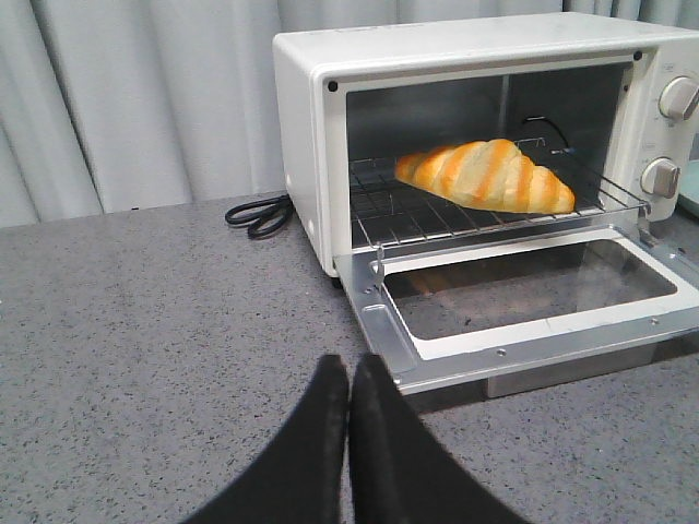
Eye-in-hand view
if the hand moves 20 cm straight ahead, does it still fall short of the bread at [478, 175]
yep
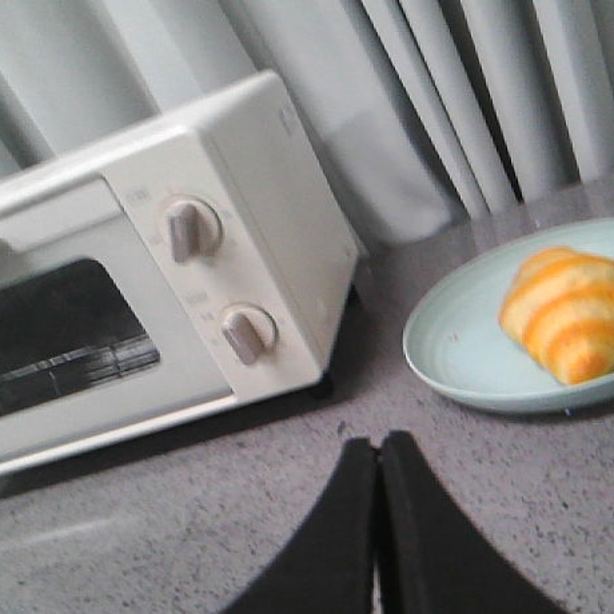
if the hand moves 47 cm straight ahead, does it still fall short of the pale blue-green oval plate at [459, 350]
nope
